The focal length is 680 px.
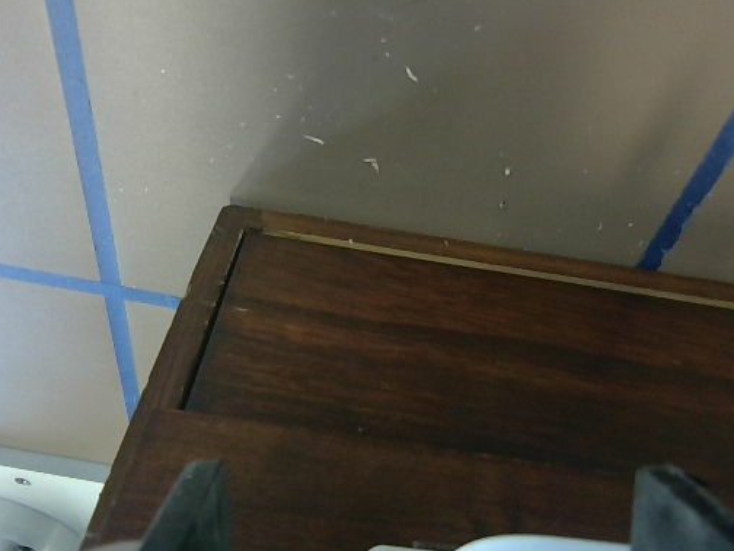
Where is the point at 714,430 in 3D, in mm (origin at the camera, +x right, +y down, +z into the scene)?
(121, 54, 232)

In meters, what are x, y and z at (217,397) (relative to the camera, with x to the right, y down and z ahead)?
(-0.048, 0.039, 0.220)

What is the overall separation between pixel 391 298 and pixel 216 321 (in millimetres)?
66

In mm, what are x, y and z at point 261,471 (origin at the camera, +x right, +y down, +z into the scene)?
(-31, 58, 200)

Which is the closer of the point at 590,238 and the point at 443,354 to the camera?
the point at 443,354

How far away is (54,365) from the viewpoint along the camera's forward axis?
0.40 meters

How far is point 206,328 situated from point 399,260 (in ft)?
0.27

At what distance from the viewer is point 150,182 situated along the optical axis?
0.29 meters

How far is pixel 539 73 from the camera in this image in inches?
9.24

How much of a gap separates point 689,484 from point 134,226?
0.839ft

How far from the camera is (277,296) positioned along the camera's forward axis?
0.26 m

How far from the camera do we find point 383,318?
0.25 meters

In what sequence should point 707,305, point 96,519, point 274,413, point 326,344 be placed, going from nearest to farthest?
point 96,519
point 274,413
point 326,344
point 707,305

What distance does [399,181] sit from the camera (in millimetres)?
274

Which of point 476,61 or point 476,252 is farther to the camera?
point 476,252

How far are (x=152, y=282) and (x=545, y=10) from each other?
0.716ft

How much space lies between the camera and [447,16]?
0.737ft

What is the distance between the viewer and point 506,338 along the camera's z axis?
25.1cm

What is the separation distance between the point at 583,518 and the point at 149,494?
0.12m

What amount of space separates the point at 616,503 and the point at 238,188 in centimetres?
18.7

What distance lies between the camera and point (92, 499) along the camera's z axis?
0.50 metres

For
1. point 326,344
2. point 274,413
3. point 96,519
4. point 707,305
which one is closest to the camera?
point 96,519
